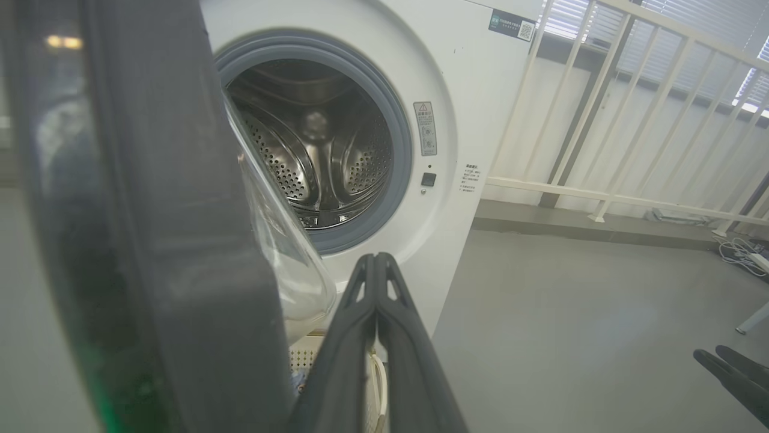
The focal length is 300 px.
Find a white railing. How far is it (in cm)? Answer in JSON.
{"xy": [709, 170], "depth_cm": 150.3}
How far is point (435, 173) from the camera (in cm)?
47.4
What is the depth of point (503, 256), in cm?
122.9
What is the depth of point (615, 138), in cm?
141.1
